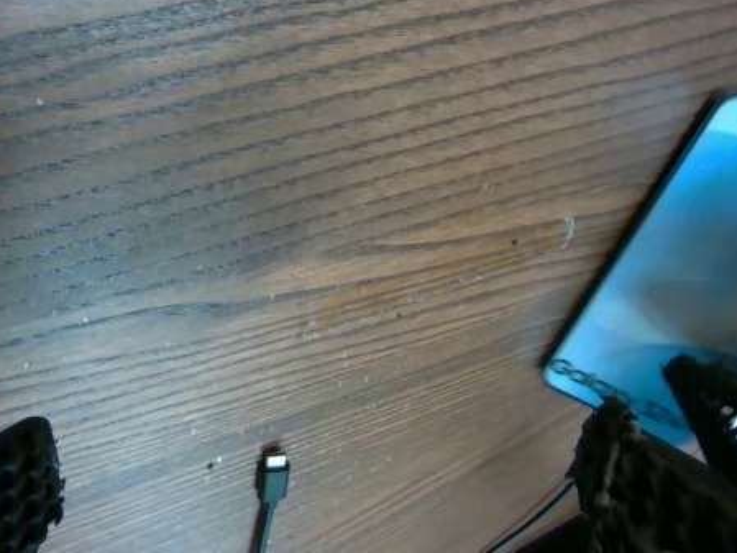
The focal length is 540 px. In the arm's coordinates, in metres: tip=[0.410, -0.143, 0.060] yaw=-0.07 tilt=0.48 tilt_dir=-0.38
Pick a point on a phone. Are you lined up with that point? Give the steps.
Phone: at (716, 274)
Spot straight below the gripper: (190, 256)
Offset right in the image ≈ 0.226 m
Offset up in the image ≈ -0.056 m
Image right, in the arm's axes = (cos(yaw), sin(yaw)) = (cos(-0.07), sin(-0.07)) = (0.998, -0.070)
Image up, in the arm's axes = (-sin(yaw), cos(yaw)) = (0.070, 0.998)
Move = offset right * image right + offset up * image up = 0.226 * (0.998, -0.070) + (-0.056) * (0.070, 0.998) = (0.222, -0.072) m
Target = tip + move = (0.410, -0.143) + (0.222, -0.072) = (0.632, -0.215) m
Distance to move = sqrt(0.222^2 + (-0.072)^2) = 0.233 m
Lined up (within 0.02 m)? 0.233 >= 0.02, so no
